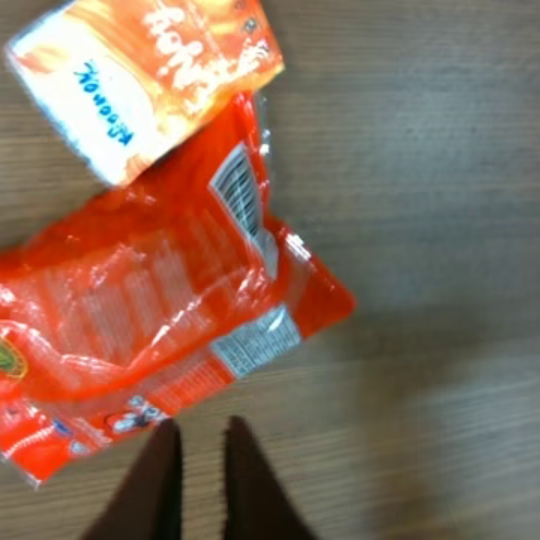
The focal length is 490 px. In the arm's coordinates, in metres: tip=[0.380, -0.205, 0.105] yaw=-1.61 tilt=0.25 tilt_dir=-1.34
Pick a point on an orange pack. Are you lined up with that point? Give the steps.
Orange pack: pixel (86, 330)
Where the gripper would land: (149, 288)
Offset right in the picture ≈ -0.021 m
Offset up in the picture ≈ -0.016 m
Picture right, in the arm's axes = (cos(yaw), sin(yaw)) = (cos(-1.61), sin(-1.61)) = (-0.039, -0.999)
Picture up, in the arm's axes = (-sin(yaw), cos(yaw)) = (0.999, -0.039)
Move = offset right × picture right + offset up × picture up = -0.021 × (-0.039, -0.999) + (-0.016) × (0.999, -0.039) = (-0.015, 0.022) m
New position = tip + move = (0.380, -0.205) + (-0.015, 0.022) = (0.365, -0.183) m
Length of the move = √((-0.015)² + 0.022²) = 0.027 m
Lined up (within 0.02 m)? 0.027 ≥ 0.02, so no
